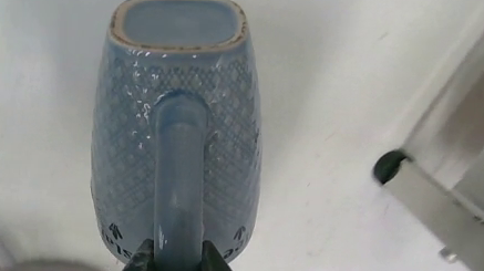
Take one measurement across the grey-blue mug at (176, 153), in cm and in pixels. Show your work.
Real span ≈ 5.9 cm
Endpoints: (92, 153), (260, 153)
Span in pixels = 260 − 92 = 168 px
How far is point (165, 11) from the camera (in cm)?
13.3
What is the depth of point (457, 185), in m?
0.206
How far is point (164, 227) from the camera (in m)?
0.121
